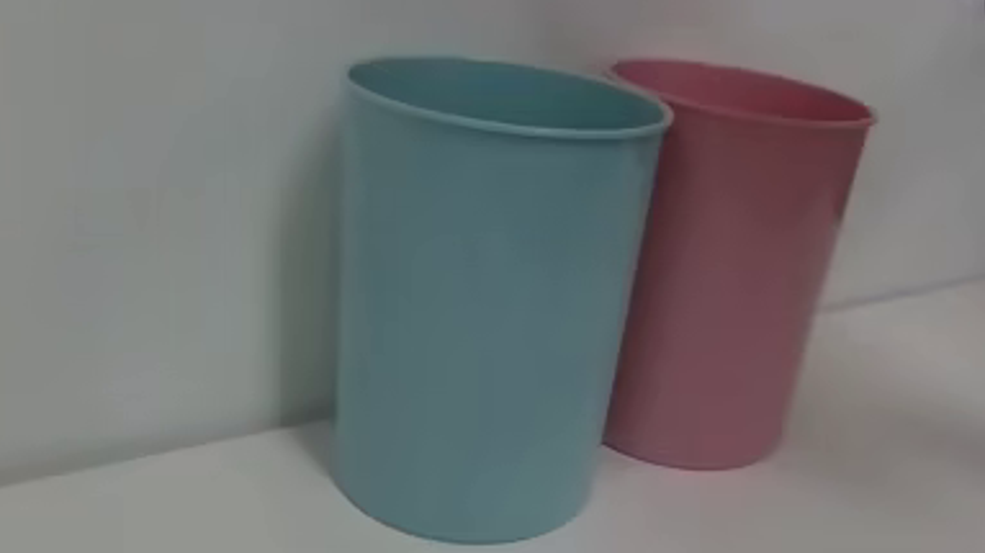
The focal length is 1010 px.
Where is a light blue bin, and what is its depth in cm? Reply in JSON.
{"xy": [487, 258], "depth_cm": 43.8}
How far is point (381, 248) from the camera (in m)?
0.452
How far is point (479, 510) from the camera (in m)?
0.490
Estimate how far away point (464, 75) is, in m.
0.553
